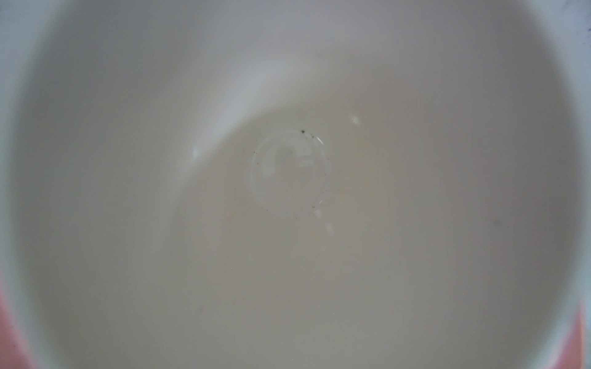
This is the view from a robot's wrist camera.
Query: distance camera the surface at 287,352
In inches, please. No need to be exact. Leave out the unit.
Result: 3
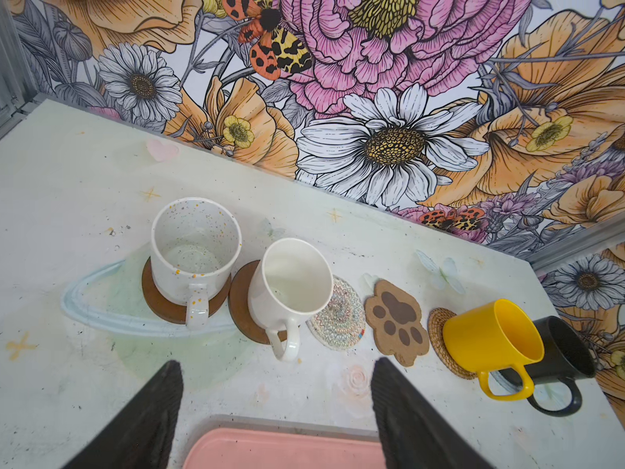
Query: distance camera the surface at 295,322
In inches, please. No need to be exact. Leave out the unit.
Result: 10
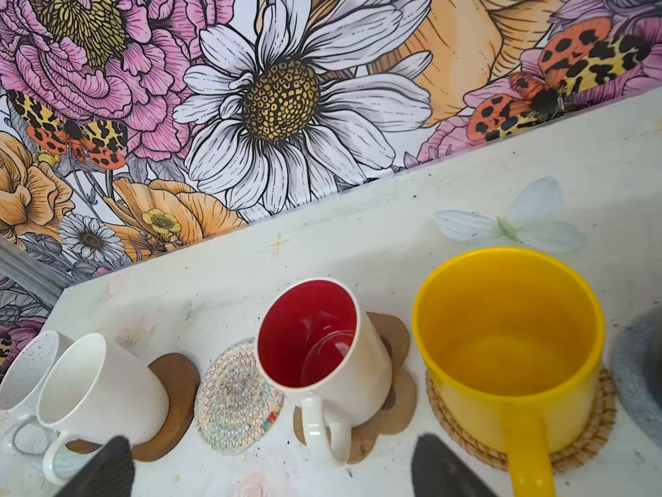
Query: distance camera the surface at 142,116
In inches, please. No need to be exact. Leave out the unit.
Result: 16
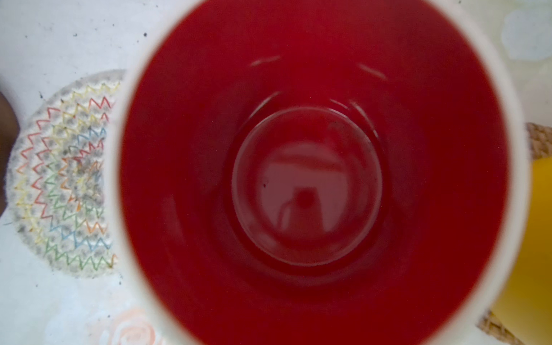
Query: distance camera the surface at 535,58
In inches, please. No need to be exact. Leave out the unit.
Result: 5
